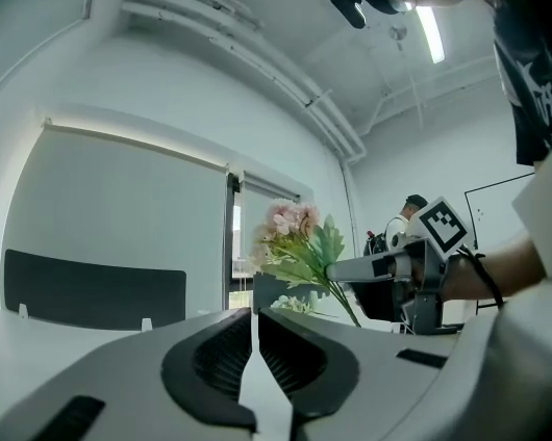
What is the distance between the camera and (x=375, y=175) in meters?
2.335

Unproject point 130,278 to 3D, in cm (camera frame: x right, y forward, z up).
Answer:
(-51.6, 39.9, -20.3)

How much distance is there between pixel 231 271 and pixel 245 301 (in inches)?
9.63

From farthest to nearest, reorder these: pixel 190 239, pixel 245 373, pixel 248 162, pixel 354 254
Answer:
pixel 354 254
pixel 248 162
pixel 190 239
pixel 245 373

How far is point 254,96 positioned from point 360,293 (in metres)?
1.754

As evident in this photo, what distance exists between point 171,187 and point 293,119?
5.349 feet

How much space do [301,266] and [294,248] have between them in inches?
1.22

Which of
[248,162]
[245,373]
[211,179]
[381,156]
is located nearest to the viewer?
[245,373]

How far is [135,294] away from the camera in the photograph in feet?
1.299

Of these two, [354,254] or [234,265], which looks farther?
[354,254]

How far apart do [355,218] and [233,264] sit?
187.0 cm

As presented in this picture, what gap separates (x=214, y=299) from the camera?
2.523ft

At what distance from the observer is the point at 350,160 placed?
2414 mm

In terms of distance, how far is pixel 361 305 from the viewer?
19.7cm

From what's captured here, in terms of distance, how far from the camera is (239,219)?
1.100m

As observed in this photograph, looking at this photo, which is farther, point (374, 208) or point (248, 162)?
point (374, 208)

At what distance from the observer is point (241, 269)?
105.9cm

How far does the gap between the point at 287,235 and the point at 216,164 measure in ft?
3.131

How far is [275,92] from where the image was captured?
1522 mm

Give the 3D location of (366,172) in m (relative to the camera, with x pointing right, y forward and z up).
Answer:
(1.497, 2.449, 0.807)

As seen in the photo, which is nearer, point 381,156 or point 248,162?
point 248,162

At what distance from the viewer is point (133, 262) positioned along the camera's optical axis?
0.532 metres

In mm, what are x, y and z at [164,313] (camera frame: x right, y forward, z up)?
(-420, 447, -357)
